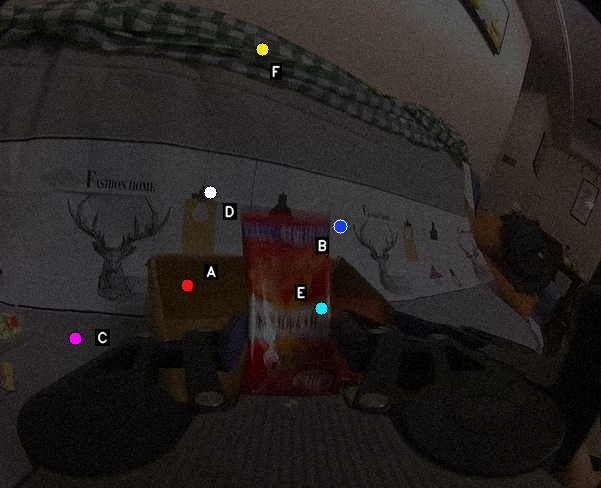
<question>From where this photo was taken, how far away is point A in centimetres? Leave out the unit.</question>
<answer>30.5</answer>
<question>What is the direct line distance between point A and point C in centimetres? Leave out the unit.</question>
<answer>17.0</answer>
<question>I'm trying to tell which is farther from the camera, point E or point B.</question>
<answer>point B</answer>
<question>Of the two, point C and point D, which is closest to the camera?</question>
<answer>point C</answer>
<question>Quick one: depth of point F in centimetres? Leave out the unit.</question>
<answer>44.8</answer>
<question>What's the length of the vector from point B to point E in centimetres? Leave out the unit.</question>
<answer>51.4</answer>
